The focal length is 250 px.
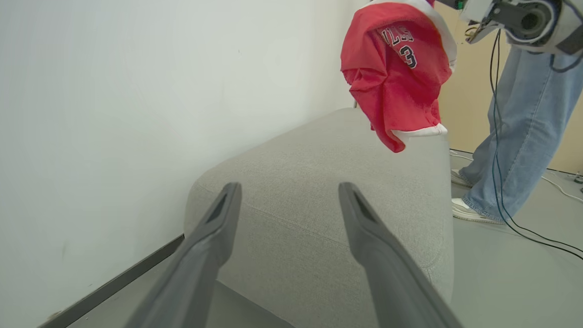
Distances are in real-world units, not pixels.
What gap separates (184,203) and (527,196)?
1247 mm

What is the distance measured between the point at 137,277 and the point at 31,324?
0.245 m

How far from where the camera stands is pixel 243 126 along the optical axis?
3.125 ft

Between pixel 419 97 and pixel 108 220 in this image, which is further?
pixel 108 220

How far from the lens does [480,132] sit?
1.633m

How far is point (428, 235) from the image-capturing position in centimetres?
42.3

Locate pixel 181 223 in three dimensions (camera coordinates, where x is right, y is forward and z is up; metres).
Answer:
(-0.369, 0.838, -0.201)

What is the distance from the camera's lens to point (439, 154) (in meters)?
0.776

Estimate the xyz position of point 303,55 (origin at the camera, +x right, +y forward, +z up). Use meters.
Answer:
(0.057, 1.162, 0.519)

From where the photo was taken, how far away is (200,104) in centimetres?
75.4

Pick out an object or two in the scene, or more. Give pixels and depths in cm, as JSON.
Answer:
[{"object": "red jersey", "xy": [396, 66], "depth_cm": 32.8}, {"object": "grey seat", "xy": [325, 181], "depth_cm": 53.2}]

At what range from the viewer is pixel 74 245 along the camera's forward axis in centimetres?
57.1

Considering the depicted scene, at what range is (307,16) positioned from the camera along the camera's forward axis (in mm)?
1087

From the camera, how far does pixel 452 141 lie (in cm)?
172.7

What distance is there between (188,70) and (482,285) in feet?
3.530

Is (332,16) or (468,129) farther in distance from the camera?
(468,129)

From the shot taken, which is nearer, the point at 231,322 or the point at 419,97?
the point at 419,97

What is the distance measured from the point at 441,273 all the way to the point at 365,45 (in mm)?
366
